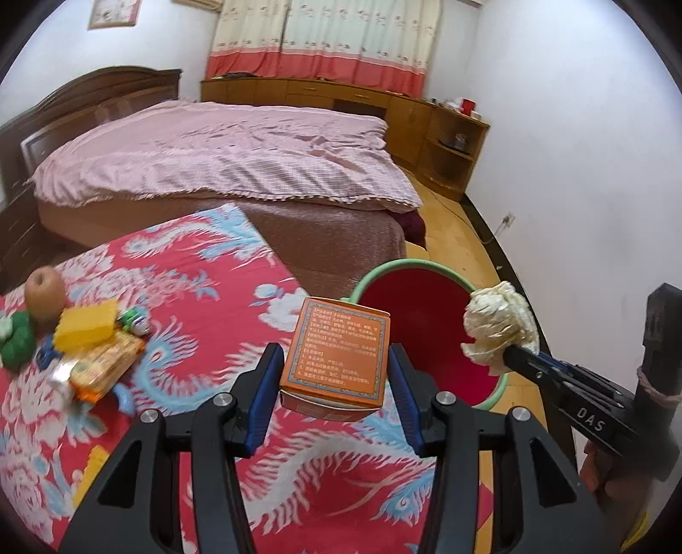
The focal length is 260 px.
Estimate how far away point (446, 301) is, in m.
0.413
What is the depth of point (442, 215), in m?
1.891
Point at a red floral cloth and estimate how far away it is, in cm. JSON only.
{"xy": [323, 485], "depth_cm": 15.5}
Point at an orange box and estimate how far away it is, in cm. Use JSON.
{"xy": [335, 366], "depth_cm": 10.6}
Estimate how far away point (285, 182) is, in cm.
67.2
